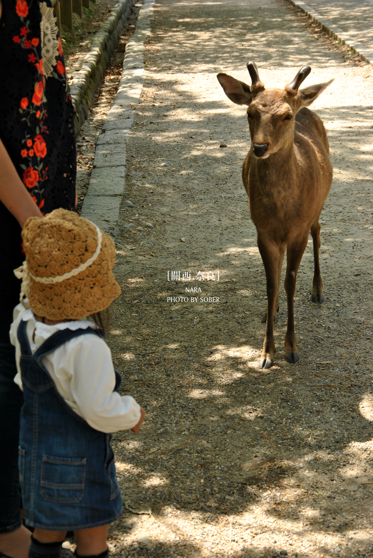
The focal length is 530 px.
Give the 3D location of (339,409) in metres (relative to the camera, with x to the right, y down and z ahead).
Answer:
(0.85, 0.72, 2.94)

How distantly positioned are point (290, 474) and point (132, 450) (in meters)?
0.79

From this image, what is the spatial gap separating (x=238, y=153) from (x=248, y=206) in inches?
54.4

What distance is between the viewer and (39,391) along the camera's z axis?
1.58 meters

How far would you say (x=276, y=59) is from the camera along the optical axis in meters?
9.94

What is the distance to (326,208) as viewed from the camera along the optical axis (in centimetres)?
531

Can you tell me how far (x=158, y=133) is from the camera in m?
7.18

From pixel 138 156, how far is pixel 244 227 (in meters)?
2.12

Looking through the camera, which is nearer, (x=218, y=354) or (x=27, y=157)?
(x=27, y=157)

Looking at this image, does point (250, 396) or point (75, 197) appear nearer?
point (75, 197)

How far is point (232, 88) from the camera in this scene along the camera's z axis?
3.58 metres

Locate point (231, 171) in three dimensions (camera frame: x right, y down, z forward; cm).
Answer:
(53, -125, 617)

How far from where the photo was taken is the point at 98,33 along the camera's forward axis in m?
10.6

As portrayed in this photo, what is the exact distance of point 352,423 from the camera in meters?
2.84

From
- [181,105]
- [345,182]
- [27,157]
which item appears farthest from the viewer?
[181,105]

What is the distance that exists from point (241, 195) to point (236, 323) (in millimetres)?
2266

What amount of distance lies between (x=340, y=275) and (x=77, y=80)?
202 inches

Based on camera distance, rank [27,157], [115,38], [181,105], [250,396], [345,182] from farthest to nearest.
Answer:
1. [115,38]
2. [181,105]
3. [345,182]
4. [250,396]
5. [27,157]

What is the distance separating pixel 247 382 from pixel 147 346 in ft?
2.35

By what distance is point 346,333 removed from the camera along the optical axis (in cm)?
358

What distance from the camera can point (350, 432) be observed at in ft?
9.10

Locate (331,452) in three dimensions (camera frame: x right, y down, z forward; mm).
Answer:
(726, 864, 2650)

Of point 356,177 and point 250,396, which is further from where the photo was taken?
point 356,177
